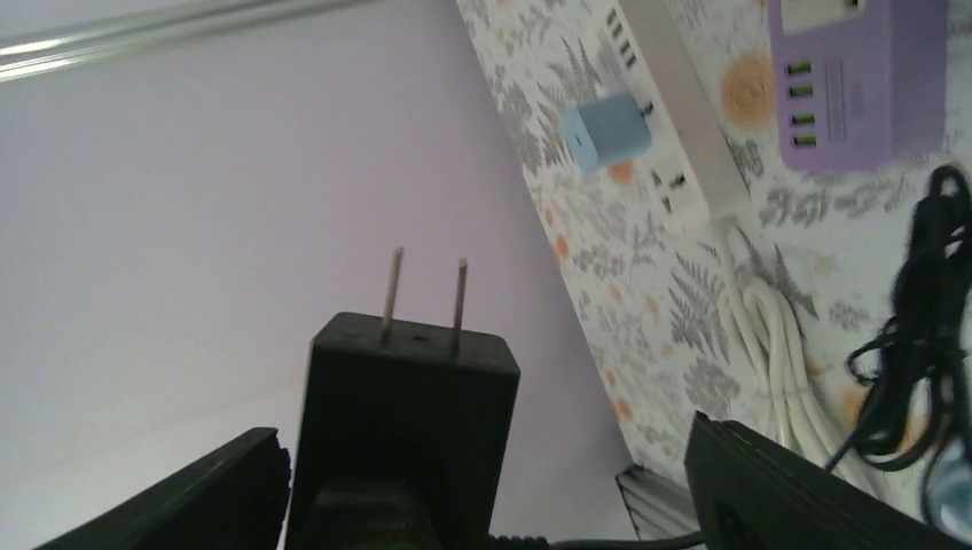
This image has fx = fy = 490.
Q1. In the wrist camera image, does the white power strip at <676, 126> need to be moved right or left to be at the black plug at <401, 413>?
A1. left

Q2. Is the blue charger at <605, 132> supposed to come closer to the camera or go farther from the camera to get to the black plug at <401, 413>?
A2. closer

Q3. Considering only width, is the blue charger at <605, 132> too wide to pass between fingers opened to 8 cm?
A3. no

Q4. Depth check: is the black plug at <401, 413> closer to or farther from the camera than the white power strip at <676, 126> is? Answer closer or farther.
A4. closer

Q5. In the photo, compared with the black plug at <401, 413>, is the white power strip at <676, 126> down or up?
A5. up

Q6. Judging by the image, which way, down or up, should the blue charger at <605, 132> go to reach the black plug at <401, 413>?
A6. down

